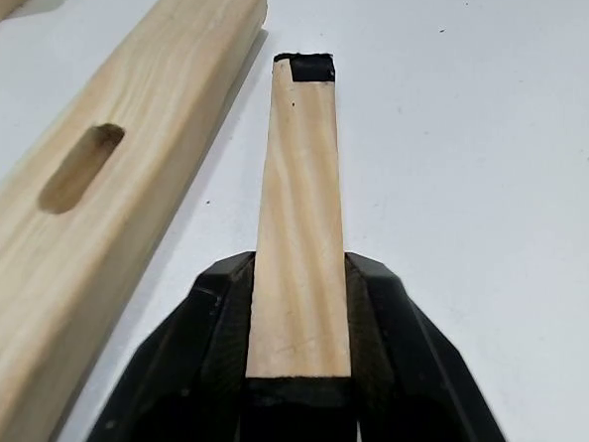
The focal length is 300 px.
Along the viewing direction, how far away is the spot at pixel (330,351)? Report lengths in cm.
8 cm

Along the viewing direction, how far away is the loose crossbar at (297,234)? Report lengths in cm.
10 cm

Along the viewing direction, how far away is the spot at pixel (90,385)? Report lengths in cm.
8 cm

Along the viewing direction, how far away is the spot at pixel (300,155)? Report lengths in cm.
11 cm

